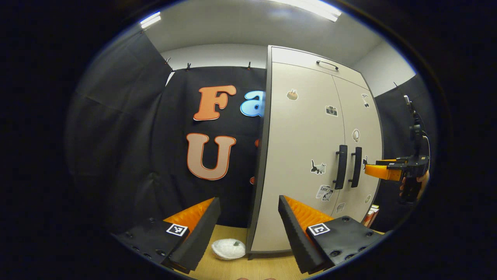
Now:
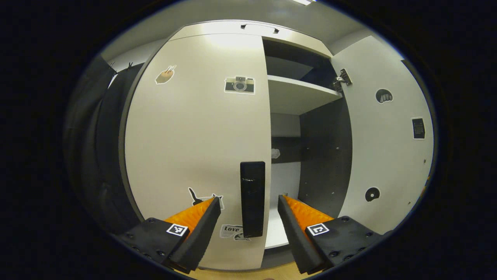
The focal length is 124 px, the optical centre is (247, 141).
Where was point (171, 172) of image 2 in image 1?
[304, 150]
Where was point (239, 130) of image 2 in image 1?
[334, 132]
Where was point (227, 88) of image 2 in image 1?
[328, 112]
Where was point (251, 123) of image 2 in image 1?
[338, 129]
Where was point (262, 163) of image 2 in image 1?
[346, 145]
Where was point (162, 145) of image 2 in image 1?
[301, 135]
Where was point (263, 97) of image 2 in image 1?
[341, 118]
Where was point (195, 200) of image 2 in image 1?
[313, 166]
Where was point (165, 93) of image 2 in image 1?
[299, 107]
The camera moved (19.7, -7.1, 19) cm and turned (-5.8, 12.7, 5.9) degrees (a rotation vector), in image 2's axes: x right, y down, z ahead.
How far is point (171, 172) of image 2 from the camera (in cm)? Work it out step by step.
In image 1: (304, 150)
Lens distortion: too large to triangulate
Depth by eye ~ 15.3 cm
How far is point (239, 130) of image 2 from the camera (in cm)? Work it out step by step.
In image 1: (334, 132)
Lens distortion: too large to triangulate
Depth by eye ~ 17.0 cm
